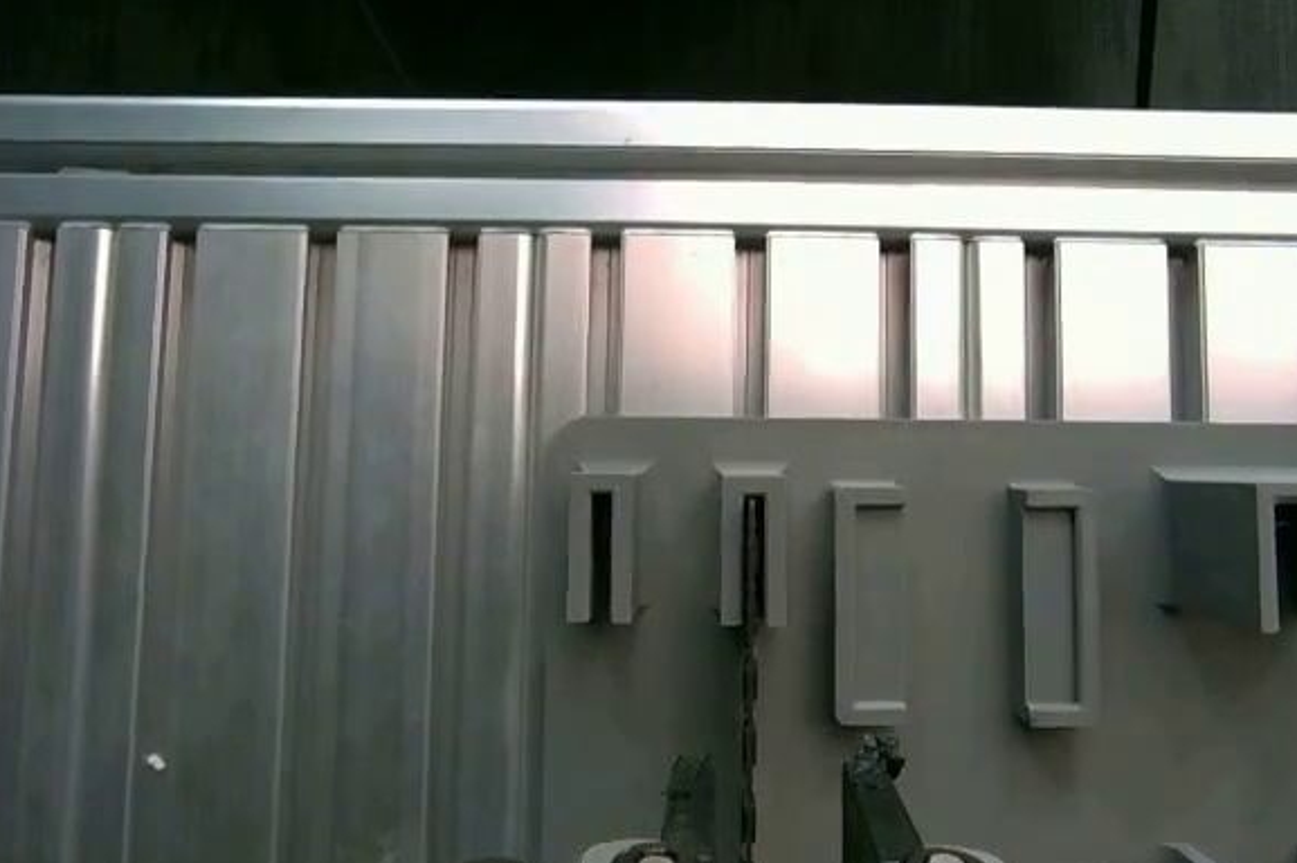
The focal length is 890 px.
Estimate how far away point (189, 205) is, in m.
0.244
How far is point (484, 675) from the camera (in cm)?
23.6
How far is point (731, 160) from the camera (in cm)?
24.8
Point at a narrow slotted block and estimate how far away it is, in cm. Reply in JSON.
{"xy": [1053, 515], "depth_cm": 22.4}
